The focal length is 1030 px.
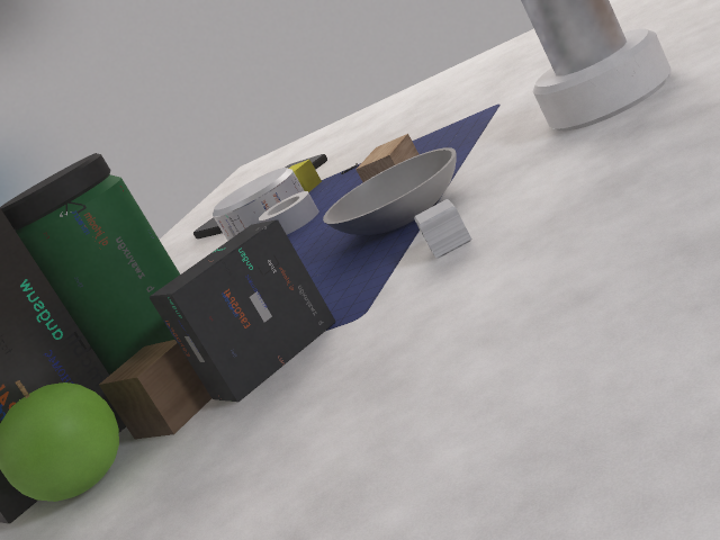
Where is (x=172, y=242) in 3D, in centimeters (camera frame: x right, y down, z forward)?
(-20.4, -3.0, 111.9)

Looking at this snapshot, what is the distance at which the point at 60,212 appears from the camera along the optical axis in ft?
1.936

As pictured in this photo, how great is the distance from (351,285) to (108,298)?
0.490 feet

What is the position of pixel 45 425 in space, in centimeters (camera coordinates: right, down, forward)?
(-16.0, 7.9, 52.3)

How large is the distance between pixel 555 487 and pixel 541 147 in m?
0.416

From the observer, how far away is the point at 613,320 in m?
0.422

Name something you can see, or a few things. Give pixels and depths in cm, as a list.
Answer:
- cube (442, 228): 60.3 cm
- can (254, 200): 91.1 cm
- bowl (390, 190): 76.9 cm
- box (243, 311): 56.1 cm

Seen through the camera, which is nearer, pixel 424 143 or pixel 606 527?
pixel 606 527

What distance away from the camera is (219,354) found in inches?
21.70

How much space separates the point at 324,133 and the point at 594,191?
29.02 inches

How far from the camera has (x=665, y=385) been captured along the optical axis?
1.173 feet

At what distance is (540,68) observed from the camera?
3.186 ft

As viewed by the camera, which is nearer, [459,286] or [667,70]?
[459,286]

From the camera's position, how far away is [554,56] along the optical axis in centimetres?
71.3

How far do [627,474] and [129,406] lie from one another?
1.079 ft

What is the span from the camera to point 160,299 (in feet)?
1.811

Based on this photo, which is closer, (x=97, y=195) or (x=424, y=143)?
(x=97, y=195)

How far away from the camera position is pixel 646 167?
571mm
